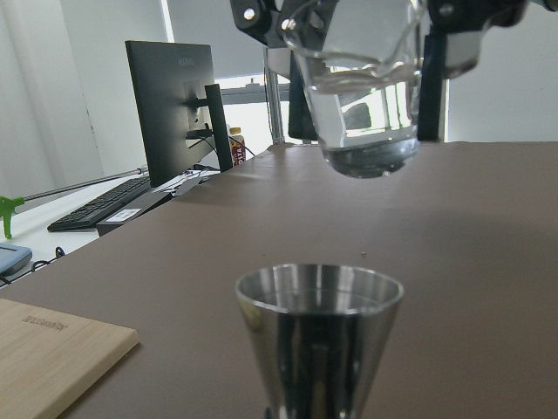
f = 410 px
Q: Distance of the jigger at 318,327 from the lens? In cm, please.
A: 12.8 cm
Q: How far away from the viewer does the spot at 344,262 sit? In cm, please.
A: 57.2 cm
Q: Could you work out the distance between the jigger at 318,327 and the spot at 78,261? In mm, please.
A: 642 mm
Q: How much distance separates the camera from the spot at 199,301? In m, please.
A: 0.515 m
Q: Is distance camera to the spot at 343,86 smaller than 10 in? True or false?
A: true
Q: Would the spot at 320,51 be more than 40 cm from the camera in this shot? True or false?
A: false
